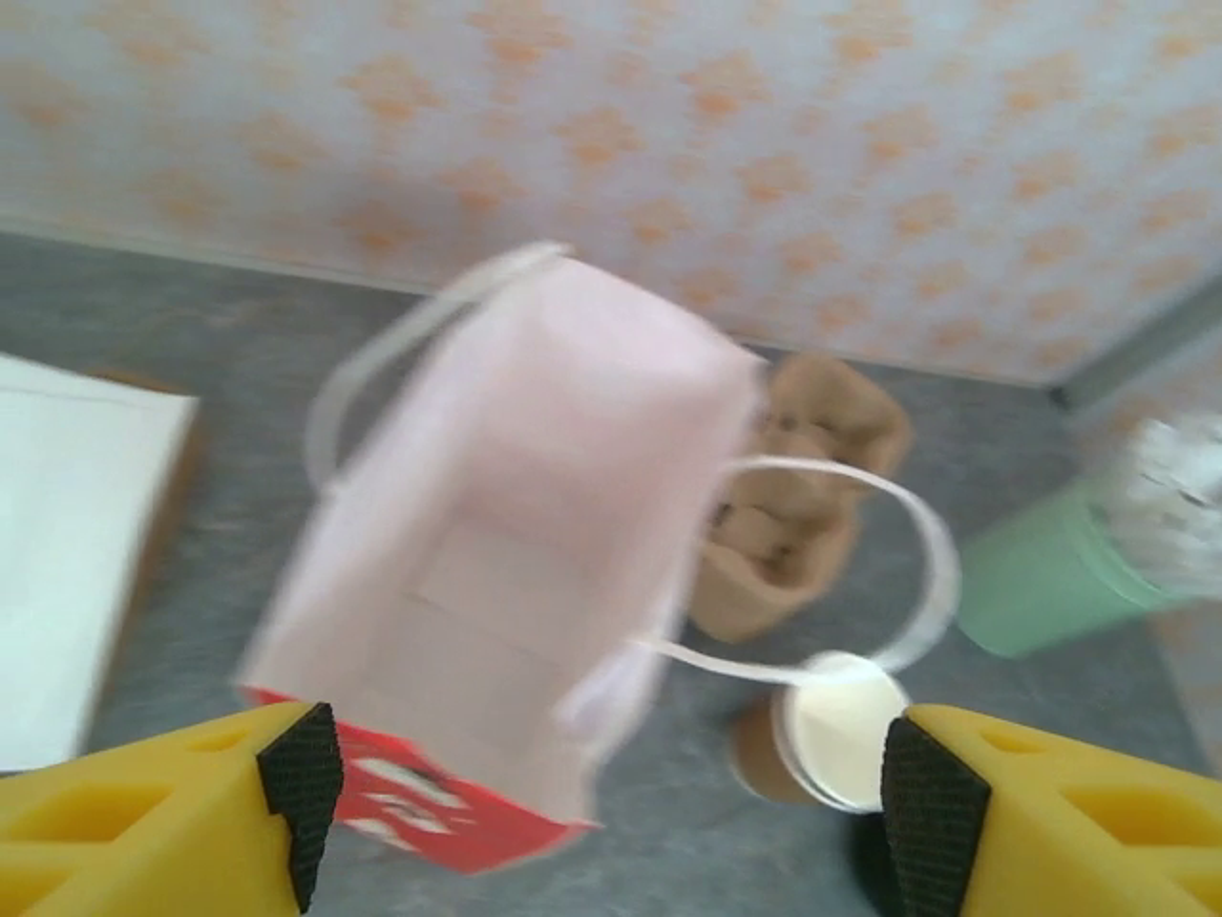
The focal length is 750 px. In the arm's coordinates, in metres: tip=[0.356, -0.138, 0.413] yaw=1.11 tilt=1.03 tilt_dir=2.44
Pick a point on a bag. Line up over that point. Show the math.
Bag: pixel (485, 583)
Where the gripper would land: (356, 865)
Error right in the image ~ 0.059 m
Error up in the image ~ 0.172 m
Image right, in the arm's axes = (cos(yaw), sin(yaw)) = (cos(1.11), sin(1.11)) = (0.445, 0.896)
Image up, in the arm's axes = (-sin(yaw), cos(yaw)) = (-0.896, 0.445)
Move = error right * image right + error up * image up = 0.059 * (0.445, 0.896) + 0.172 * (-0.896, 0.445) = (-0.128, 0.129) m
Target = tip + move = (0.356, -0.138) + (-0.128, 0.129) = (0.228, -0.009) m
Length of the move = sqrt((-0.128)**2 + 0.129**2) = 0.182 m
Lined up to begin with (within 0.02 m)? 0.182 >= 0.02, so no
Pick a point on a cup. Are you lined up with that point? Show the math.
Cup: pixel (808, 744)
Where the gripper would land: (356, 865)
Error right in the image ~ 0.231 m
Error up in the image ~ 0.060 m
Image right, in the arm's axes = (cos(yaw), sin(yaw)) = (cos(1.11), sin(1.11)) = (0.445, 0.896)
Image up, in the arm's axes = (-sin(yaw), cos(yaw)) = (-0.896, 0.445)
Move = error right * image right + error up * image up = 0.231 * (0.445, 0.896) + 0.060 * (-0.896, 0.445) = (0.049, 0.234) m
Target = tip + move = (0.356, -0.138) + (0.049, 0.234) = (0.405, 0.096) m
Length of the move = sqrt(0.049**2 + 0.234**2) = 0.239 m
Lined up (within 0.02 m)? 0.239 >= 0.02, so no
